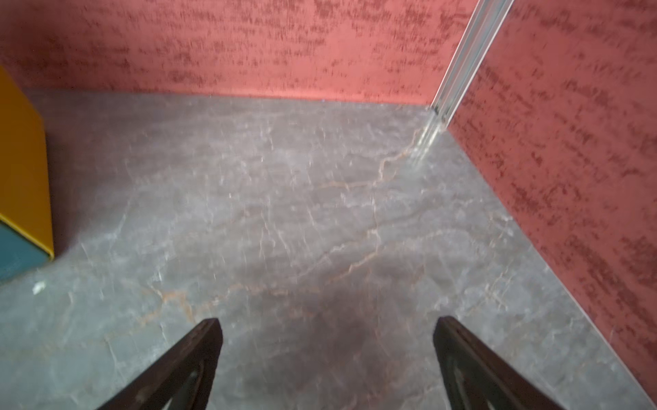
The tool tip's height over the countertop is 0.09 metres.
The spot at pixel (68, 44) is 0.04 metres above the countertop.
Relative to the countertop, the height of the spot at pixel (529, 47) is 0.11 metres.
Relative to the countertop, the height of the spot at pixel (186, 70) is 0.02 metres.
